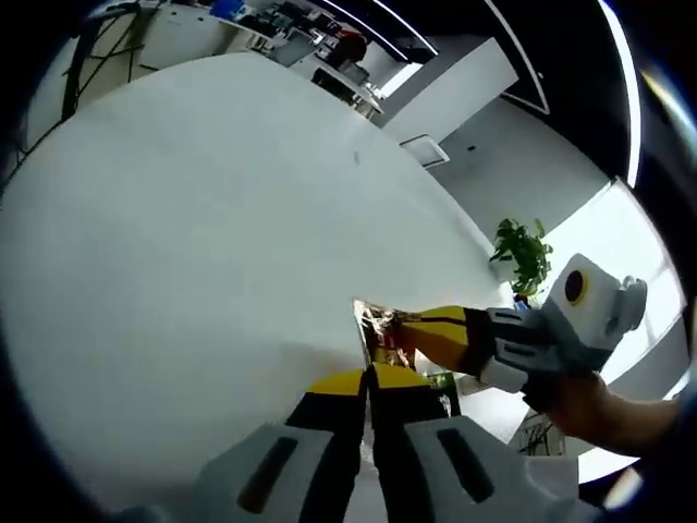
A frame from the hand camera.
Ranking the point at (450, 147) and the potted plant at (524, 253) by distance from the camera, which comes out farther?
a. the potted plant at (524, 253)
b. the point at (450, 147)
b
Ranking the point at (423, 106) and the white table at (196, 251) by distance from the camera, which comes out farther?
a. the white table at (196, 251)
b. the point at (423, 106)
b
Ranking the point at (331, 303) and the point at (466, 328) by distance from the camera, which comes out farther?
a. the point at (466, 328)
b. the point at (331, 303)
b
